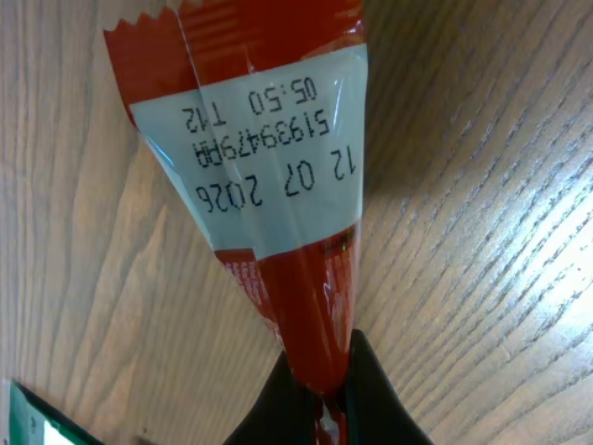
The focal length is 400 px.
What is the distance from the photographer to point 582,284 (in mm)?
116

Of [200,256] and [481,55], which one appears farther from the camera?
[200,256]

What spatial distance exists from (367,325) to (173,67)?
120 millimetres

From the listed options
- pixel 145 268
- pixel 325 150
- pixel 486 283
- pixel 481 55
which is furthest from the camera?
pixel 145 268

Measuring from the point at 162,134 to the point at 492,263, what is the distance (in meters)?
0.106

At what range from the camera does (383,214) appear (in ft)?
0.442

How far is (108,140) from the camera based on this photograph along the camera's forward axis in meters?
0.176

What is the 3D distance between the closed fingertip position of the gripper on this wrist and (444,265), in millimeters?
61

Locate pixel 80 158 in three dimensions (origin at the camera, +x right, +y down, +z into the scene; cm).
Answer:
(-9.7, -2.9, 18.7)

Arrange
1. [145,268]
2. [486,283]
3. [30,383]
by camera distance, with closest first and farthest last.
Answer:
1. [486,283]
2. [145,268]
3. [30,383]

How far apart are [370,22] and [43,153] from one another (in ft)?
0.543

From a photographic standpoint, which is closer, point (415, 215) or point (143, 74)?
point (143, 74)

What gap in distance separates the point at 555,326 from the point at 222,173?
0.389 ft

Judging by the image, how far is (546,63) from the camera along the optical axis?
0.100 metres

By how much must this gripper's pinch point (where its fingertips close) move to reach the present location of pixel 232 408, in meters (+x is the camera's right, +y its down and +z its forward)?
(-0.038, 0.062, 0.115)

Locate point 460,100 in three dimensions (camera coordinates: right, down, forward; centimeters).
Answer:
(4.7, -3.5, 11.2)

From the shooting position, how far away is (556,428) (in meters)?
0.137

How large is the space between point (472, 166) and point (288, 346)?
0.264 feet

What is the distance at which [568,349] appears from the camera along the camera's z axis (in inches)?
4.91

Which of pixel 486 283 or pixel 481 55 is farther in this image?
pixel 486 283

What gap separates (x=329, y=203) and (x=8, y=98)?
0.193 metres

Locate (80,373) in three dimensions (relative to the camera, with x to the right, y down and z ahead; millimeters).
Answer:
(-136, 96, 262)

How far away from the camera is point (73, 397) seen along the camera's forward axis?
0.913ft

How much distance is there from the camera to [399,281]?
0.142m

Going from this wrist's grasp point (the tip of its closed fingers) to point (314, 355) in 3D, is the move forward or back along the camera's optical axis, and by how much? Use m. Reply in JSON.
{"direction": "back", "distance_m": 0.022}

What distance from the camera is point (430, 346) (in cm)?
14.6

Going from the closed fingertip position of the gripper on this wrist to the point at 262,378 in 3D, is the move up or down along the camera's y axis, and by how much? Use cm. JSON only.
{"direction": "down", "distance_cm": 4.0}
